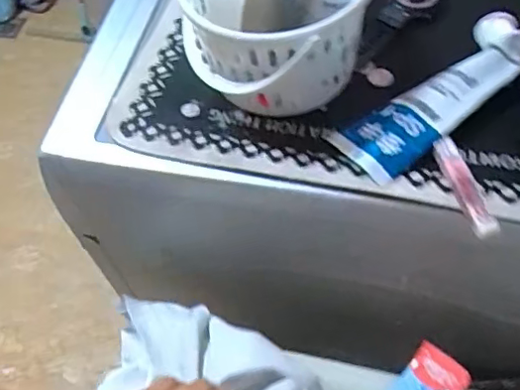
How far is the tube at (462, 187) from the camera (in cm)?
36.7
